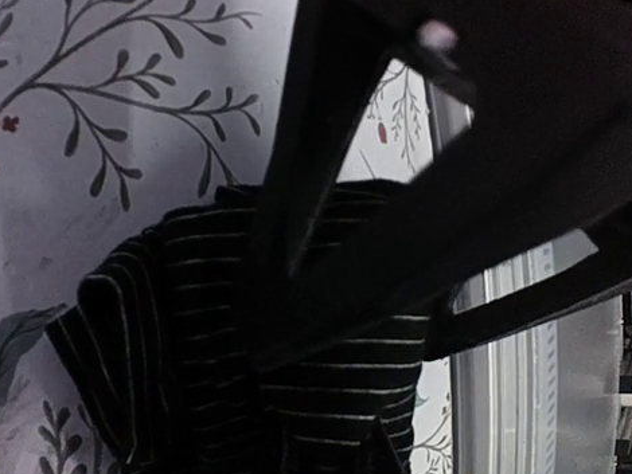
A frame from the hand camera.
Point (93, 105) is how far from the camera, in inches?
Its depth is about 3.8 in.
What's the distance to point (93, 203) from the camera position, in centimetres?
That's 9.5 cm.
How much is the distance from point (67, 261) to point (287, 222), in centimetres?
~5.0 cm
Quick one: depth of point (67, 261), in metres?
That's 0.091 m.
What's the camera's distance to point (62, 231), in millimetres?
About 90 mm.
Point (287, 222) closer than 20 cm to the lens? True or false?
true
